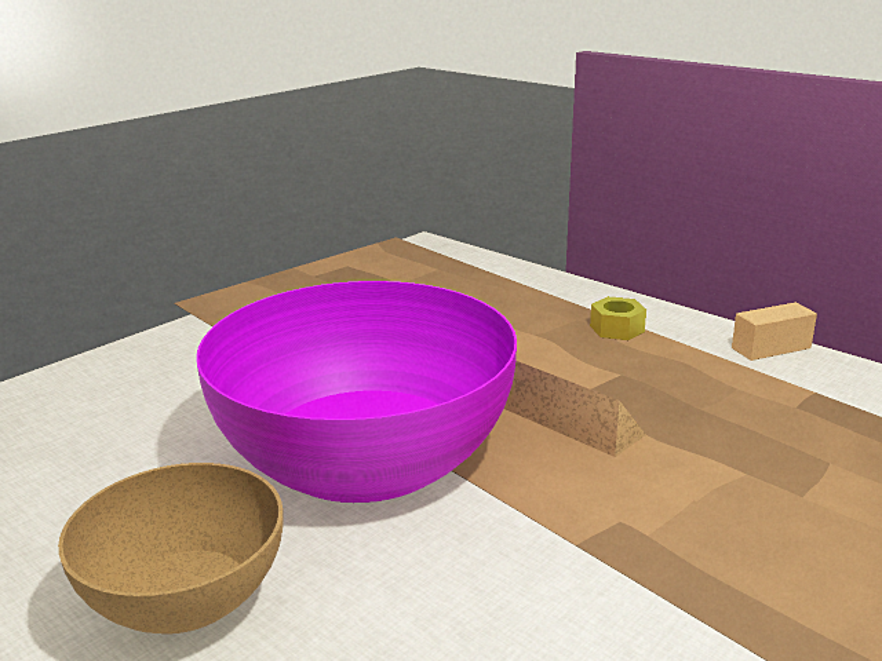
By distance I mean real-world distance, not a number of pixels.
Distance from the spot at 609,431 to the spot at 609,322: 0.172 m
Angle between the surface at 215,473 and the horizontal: 83 degrees
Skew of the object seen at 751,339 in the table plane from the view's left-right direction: 21 degrees
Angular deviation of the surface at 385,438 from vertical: 6 degrees
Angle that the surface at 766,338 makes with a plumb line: 0 degrees
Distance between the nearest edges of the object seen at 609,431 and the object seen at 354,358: 0.014 m
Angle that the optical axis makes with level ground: 25 degrees
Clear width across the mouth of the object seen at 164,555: 0.101 m
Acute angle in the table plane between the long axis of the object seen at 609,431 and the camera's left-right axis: 44 degrees
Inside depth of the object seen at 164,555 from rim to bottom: 0.041 m
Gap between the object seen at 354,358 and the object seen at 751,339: 0.217 m
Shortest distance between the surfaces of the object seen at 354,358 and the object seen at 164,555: 0.015 m
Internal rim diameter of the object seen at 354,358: 0.188 m
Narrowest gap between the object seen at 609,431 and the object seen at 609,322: 0.104 m
